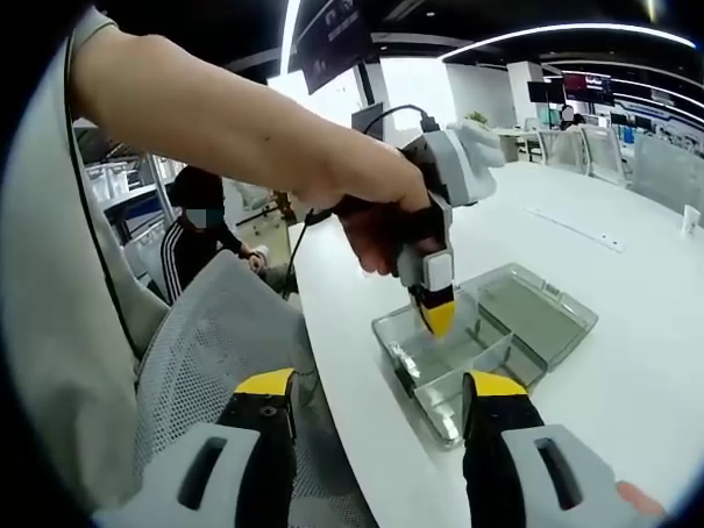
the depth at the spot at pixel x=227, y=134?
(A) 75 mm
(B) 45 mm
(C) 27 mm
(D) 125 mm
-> D
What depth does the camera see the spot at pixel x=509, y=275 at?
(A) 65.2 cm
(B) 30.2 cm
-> B
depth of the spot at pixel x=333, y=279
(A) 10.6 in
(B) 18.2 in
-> B
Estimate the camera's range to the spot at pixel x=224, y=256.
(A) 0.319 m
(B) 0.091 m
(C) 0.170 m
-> A
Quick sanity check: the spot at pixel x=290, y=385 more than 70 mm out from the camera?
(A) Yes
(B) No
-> A
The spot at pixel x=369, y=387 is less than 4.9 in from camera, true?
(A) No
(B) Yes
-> A
